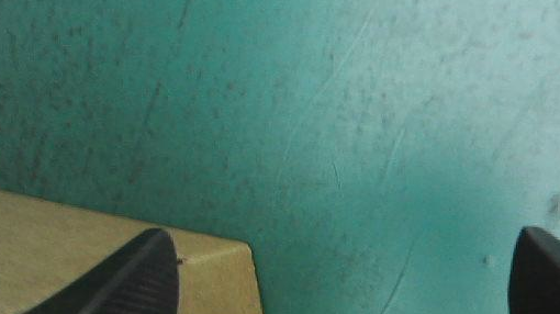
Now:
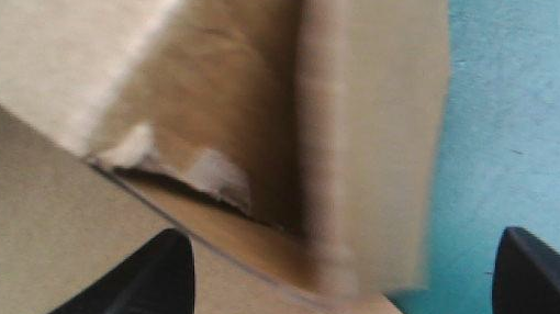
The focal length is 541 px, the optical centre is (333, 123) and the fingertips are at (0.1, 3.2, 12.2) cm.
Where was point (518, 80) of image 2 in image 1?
[316, 239]
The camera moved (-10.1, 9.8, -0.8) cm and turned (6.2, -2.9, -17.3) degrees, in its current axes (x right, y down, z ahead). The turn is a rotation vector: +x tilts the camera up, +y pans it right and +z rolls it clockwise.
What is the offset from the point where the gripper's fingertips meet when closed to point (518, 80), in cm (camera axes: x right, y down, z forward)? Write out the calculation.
In image 1: (316, 239)
Lens distortion: small
With the camera's turn undone = (316, 239) rotated by (-6.2, 2.9, 17.3) degrees = (299, 294)
Disparity in x = 299 - 518 = -219 px
Pixels from centre = 299 - 333 = -34 px
Depth = (focal length × move right - pixels from centre × move ahead) / disparity = (541 × (-10.1) - (-34) × (-0.8)) / (-219) = (-5464.1 - 27.2) / (-219) = -5491.3 / (-219) = 25.1 cm
Right of the camera = (x - centre x) × depth / focal length = (518 - 333) × 25.1 / 541 = 8.6 cm
Down from the camera = (y - centre y) × depth / focal length = (80 - 123) × 25.1 / 541 = -2.0 cm
From the fingertips = (right, down, depth) - fingertips = (8.6, -2.0, 25.1) - (0.1, 3.2, 12.2) = (8.5, -5.2, 12.9) cm
Is that point where the fingertips would close? no
